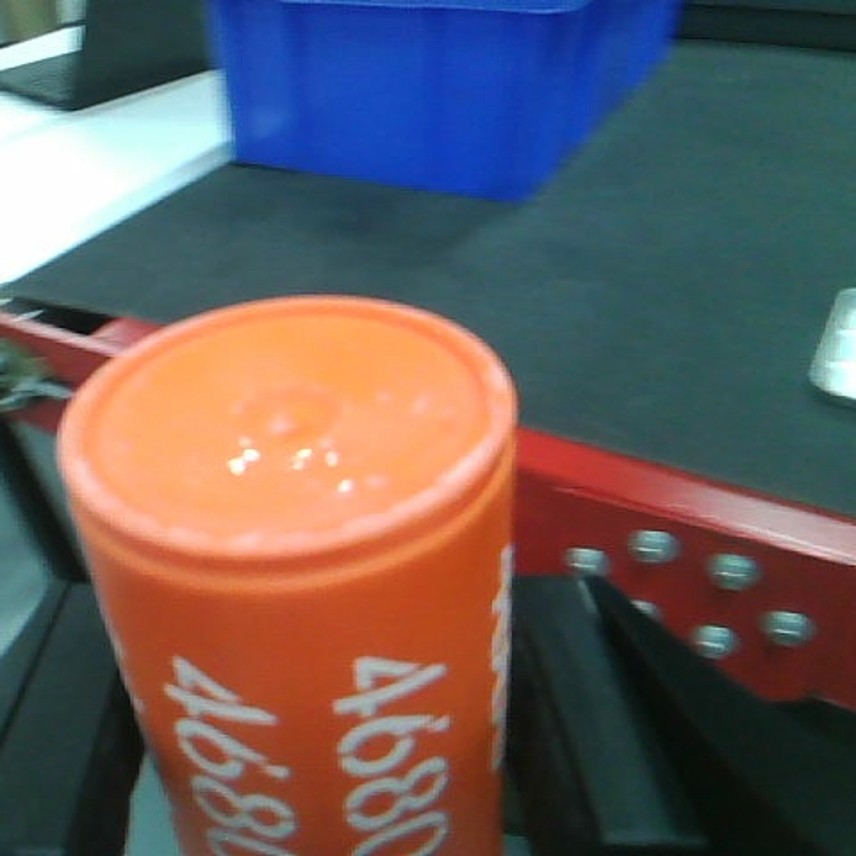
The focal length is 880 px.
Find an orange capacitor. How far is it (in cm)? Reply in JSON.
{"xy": [305, 571], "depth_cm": 7.5}
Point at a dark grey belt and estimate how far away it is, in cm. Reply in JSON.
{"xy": [528, 268], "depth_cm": 69.7}
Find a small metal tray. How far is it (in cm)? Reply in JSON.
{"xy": [853, 348], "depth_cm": 56.5}
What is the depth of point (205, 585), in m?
0.076
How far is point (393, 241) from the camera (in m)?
0.724
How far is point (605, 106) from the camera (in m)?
0.936
